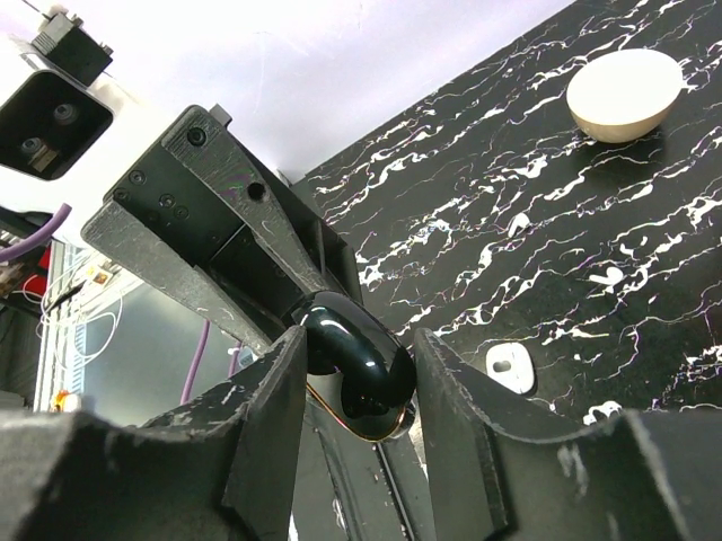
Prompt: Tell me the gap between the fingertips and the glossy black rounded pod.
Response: 0.6 in

